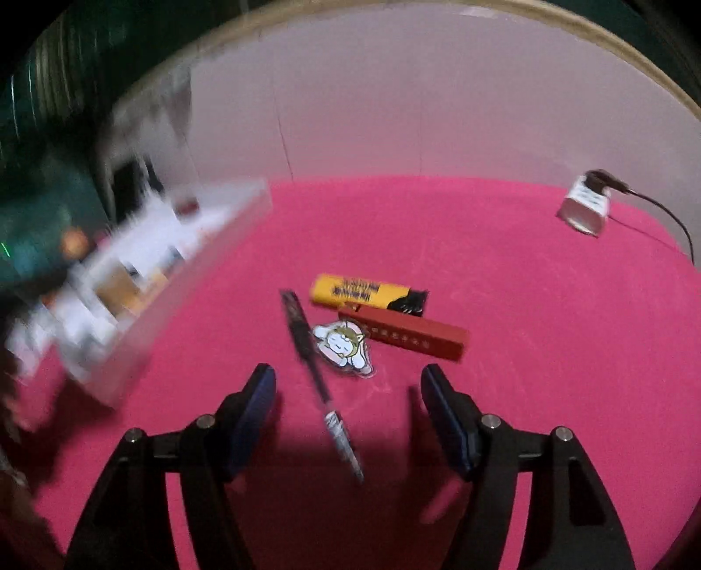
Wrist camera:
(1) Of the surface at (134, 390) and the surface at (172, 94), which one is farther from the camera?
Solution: surface at (172, 94)
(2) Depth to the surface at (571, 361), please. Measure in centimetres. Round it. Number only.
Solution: 12
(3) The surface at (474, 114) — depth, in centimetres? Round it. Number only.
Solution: 26
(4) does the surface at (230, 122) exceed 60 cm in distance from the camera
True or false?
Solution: False
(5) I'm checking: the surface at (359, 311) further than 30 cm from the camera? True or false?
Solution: False
